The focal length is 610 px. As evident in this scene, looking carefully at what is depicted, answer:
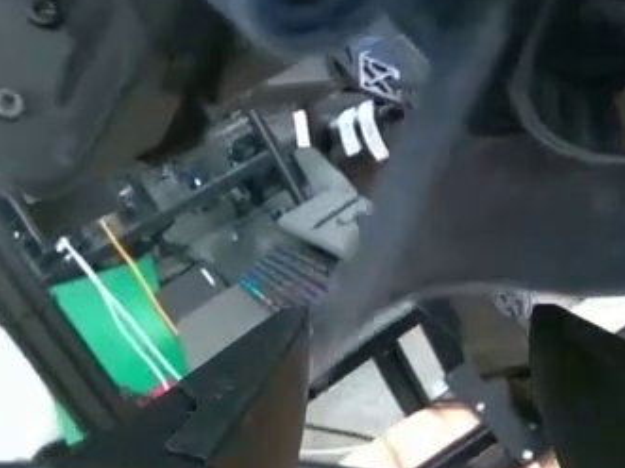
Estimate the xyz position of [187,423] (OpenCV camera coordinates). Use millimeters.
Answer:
(-13, 20, 67)

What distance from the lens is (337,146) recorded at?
20.27 inches

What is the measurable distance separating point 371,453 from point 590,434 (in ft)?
2.457

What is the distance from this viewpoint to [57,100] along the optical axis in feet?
0.410

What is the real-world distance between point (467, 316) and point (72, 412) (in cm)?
37.5

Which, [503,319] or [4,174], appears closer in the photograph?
[4,174]

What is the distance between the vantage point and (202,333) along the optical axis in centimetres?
135.3

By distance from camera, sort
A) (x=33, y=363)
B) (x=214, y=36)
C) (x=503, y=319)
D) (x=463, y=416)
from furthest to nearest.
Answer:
(x=463, y=416) → (x=503, y=319) → (x=33, y=363) → (x=214, y=36)

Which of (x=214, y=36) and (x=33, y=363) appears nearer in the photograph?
(x=214, y=36)

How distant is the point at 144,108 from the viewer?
0.116 m

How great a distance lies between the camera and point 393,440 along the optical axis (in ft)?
2.571

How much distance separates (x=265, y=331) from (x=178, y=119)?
0.050 m

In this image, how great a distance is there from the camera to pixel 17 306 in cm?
51.7

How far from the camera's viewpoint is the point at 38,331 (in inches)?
20.63

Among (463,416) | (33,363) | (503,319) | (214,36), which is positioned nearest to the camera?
(214,36)

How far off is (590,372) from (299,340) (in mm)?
42

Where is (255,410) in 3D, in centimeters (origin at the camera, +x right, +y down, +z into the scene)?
(-0.6, 2.1, 7.3)

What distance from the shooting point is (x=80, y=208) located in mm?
133

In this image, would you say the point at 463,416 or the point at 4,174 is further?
the point at 463,416

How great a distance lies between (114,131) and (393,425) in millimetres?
759

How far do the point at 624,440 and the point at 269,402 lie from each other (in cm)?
4.4

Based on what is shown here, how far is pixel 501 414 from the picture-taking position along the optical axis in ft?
2.221

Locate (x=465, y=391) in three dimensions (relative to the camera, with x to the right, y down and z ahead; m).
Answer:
(0.195, 0.200, 0.767)
